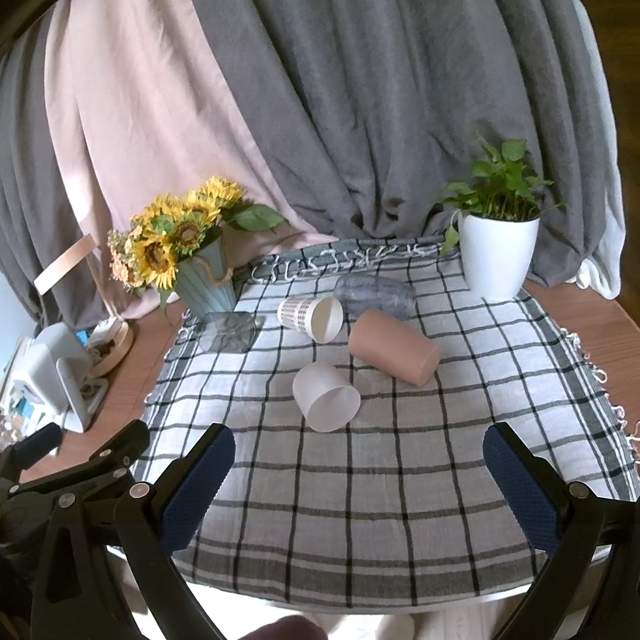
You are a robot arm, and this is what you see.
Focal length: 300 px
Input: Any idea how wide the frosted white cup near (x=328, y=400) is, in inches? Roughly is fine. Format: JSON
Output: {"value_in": 3}
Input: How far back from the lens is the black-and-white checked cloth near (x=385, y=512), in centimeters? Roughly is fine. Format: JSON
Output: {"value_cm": 27}
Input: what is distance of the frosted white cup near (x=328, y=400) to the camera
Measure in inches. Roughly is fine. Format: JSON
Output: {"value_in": 13}
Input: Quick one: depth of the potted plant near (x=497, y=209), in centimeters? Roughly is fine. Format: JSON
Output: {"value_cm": 42}
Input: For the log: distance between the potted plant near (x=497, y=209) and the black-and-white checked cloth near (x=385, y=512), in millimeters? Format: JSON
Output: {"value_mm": 458}
